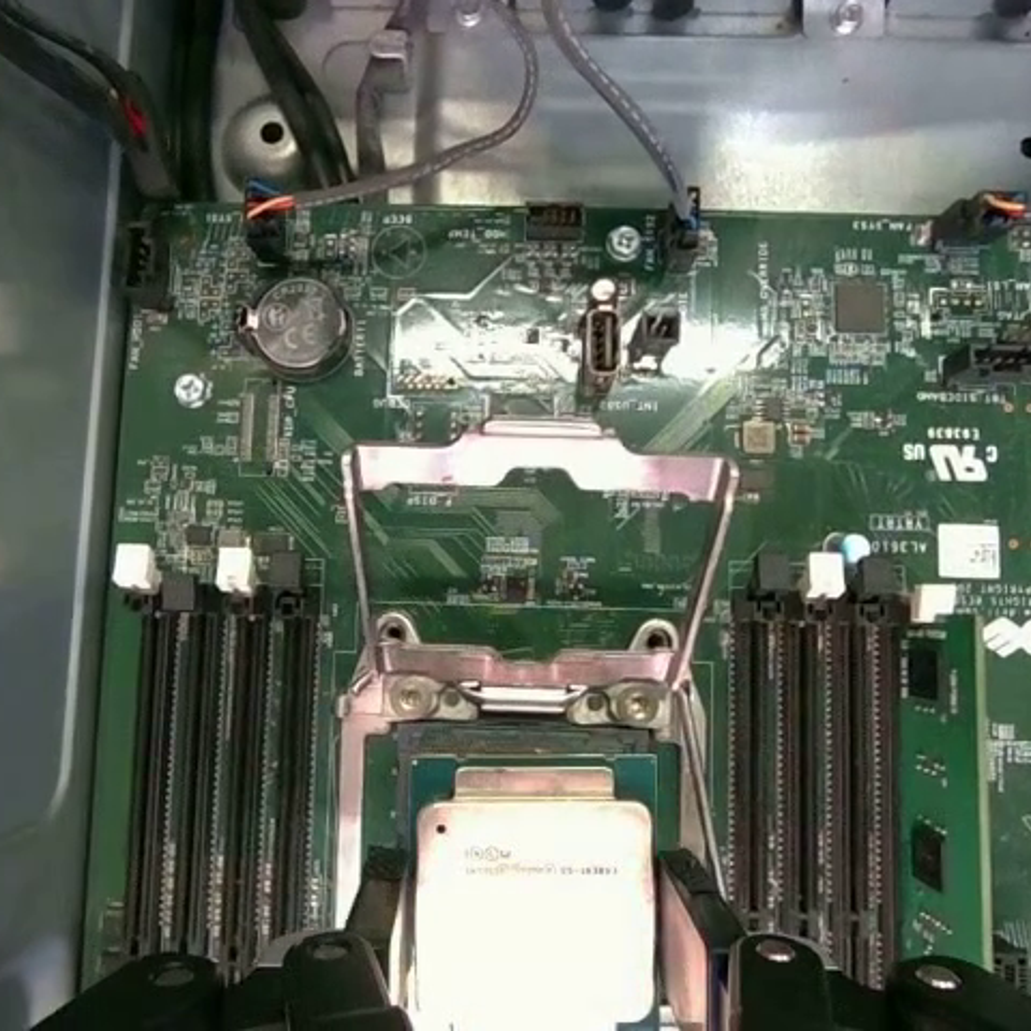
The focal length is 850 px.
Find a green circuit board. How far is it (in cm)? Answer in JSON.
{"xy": [821, 323], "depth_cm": 18.6}
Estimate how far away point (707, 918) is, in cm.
12.1
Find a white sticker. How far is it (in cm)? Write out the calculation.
Location: (969, 546)
Edges: (939, 552), (999, 552)
Span in pixels = 999 − 939 = 60 px
True span ≈ 1.3 cm
Depth = focal length × true span / span in pixels = 850 × 1.3 / 60 = 18.4 cm
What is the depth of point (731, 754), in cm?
17.5
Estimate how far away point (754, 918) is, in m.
0.171
